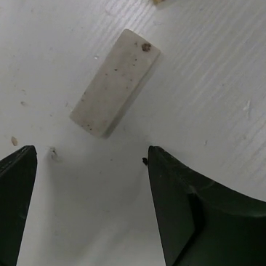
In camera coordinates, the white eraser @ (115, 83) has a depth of 15.1 cm.
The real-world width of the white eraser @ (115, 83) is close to 2.4 cm.
